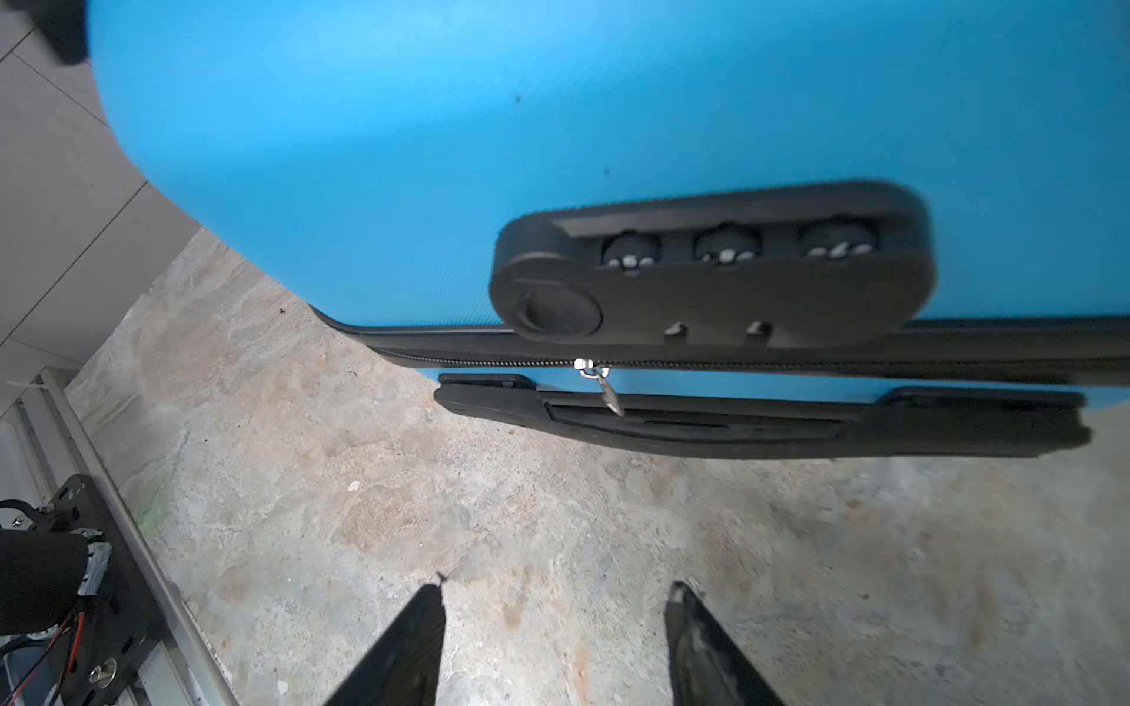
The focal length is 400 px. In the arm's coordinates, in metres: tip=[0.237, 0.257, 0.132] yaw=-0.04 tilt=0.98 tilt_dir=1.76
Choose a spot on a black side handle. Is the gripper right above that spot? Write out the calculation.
Black side handle: pixel (924, 420)
Going straight down, the gripper lands at: (619, 598)
Gap right in the picture ≈ 0.112 m
Gap up in the picture ≈ 0.048 m
Picture right, in the arm's axes = (cos(yaw), sin(yaw)) = (cos(-0.04), sin(-0.04)) = (0.999, -0.040)
Picture up, in the arm's axes = (-sin(yaw), cos(yaw)) = (0.040, 0.999)
Move = gap right * picture right + gap up * picture up = 0.112 * (0.999, -0.040) + 0.048 * (0.040, 0.999) = (0.114, 0.043) m
New position = tip + move = (0.237, 0.257) + (0.114, 0.043) = (0.351, 0.300) m
Distance to move = sqrt(0.114^2 + 0.043^2) = 0.122 m
Lined up (within 0.02 m)? 0.122 >= 0.02, so no
